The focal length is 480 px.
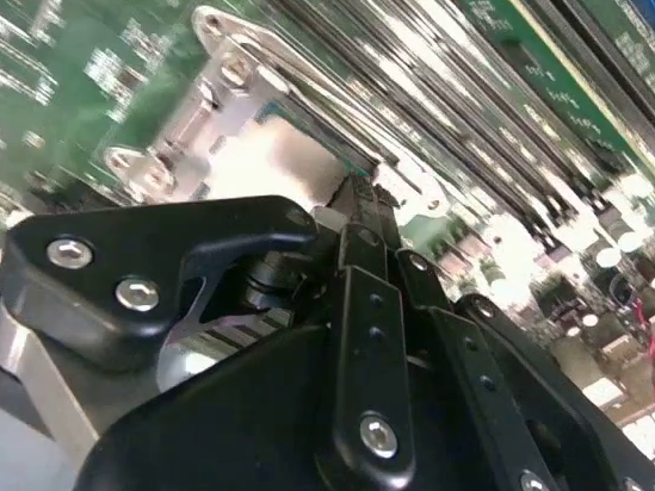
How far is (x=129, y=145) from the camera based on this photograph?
15.4cm

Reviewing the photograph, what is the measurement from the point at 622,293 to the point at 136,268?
177mm

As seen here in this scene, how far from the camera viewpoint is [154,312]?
69 millimetres

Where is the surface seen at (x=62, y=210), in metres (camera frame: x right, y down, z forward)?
(-0.087, -0.012, 0.154)

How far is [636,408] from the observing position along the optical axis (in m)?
0.19

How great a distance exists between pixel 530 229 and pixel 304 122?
9.0cm

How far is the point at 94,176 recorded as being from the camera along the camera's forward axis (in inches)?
6.32

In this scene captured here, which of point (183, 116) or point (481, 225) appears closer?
point (183, 116)

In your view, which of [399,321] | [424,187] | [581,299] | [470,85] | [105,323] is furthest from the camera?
[581,299]

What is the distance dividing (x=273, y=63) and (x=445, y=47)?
0.05m

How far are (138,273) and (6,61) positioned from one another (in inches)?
4.31

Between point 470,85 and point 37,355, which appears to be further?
point 470,85

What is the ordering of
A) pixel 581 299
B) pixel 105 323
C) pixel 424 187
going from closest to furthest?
pixel 105 323 → pixel 424 187 → pixel 581 299

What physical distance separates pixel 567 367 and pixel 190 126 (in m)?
0.18

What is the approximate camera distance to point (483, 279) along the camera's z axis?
0.626 ft

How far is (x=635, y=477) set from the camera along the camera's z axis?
3.22 inches

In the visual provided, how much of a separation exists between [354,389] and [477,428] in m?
0.02

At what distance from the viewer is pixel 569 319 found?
0.20 metres

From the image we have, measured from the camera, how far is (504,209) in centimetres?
17.1

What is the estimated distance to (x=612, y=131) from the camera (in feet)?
0.41

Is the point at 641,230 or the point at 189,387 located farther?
the point at 641,230

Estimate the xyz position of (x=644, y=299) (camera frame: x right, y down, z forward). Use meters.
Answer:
(0.128, 0.022, 0.190)

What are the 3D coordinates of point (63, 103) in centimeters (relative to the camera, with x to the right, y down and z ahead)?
(-8.2, -4.5, 14.6)
